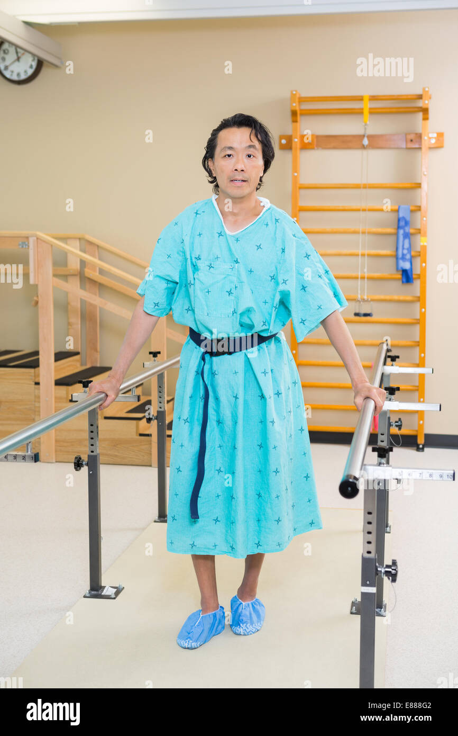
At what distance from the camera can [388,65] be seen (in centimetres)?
432

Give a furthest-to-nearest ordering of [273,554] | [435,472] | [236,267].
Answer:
1. [273,554]
2. [236,267]
3. [435,472]

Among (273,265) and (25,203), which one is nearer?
(273,265)

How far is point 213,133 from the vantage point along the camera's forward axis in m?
1.86

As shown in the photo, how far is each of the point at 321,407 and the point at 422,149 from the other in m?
1.70

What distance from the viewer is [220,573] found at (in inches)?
99.8

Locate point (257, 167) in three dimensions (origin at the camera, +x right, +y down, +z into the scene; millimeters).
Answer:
(74, -522, 1814)

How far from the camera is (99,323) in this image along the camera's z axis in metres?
4.79

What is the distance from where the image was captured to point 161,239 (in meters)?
1.87

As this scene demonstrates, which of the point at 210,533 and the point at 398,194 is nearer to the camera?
the point at 210,533

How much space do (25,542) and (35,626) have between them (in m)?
0.75

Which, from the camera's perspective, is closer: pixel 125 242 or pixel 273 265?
pixel 273 265

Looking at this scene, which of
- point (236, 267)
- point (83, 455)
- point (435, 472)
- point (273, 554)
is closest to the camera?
point (435, 472)

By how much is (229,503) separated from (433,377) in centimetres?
292

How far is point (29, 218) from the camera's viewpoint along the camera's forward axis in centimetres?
479

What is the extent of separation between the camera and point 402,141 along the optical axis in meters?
4.30

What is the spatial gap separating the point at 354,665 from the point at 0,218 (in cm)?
395

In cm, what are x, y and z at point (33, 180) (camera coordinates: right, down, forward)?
(-133, -128, 476)

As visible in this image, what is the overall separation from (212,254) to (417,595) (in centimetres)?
140

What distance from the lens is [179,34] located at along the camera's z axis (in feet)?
14.8

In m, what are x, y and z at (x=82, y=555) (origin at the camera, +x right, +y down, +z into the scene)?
(-0.58, 0.74, 2.75)

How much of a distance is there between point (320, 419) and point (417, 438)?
2.06 feet

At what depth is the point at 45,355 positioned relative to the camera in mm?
3996
